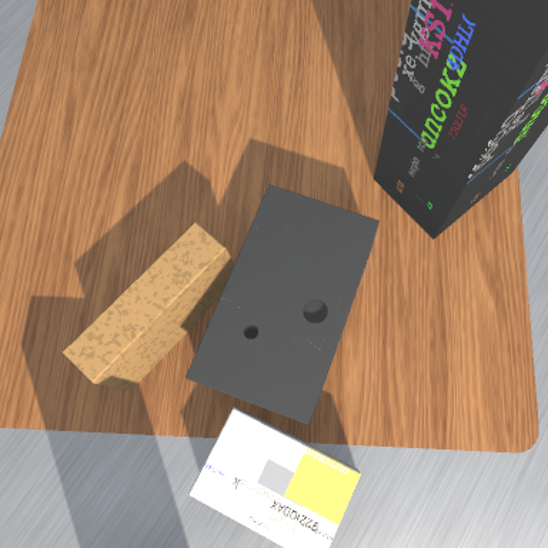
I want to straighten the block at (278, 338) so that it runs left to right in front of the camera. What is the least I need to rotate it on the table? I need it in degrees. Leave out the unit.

69

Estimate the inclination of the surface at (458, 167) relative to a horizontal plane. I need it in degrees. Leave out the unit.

90

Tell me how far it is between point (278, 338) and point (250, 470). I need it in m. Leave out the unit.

0.071

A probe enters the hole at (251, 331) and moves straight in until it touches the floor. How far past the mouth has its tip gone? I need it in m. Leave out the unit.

0.015

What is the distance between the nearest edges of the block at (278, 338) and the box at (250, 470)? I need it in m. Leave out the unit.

0.005

